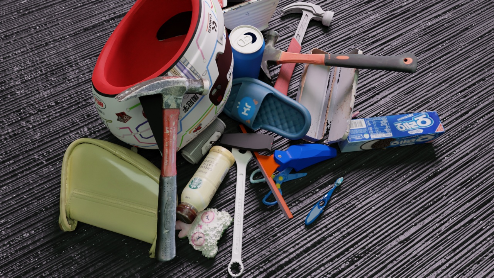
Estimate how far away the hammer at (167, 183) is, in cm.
58.7
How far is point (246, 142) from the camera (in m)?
0.740
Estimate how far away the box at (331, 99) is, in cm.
77.8
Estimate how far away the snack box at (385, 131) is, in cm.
78.8
